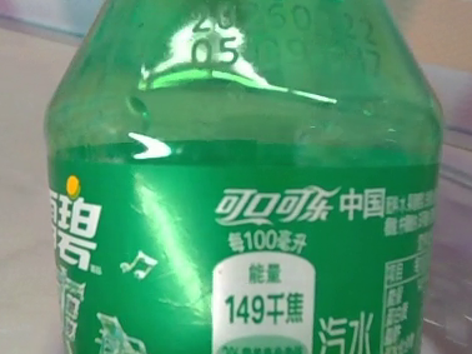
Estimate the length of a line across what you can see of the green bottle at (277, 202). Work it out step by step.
True size: about 5.3 cm
Endpoints: (51, 202), (435, 202)
Size in pixels = 435 - 51 = 384 px
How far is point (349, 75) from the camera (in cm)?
6.2
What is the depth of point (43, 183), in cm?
57.9
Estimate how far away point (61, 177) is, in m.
0.065
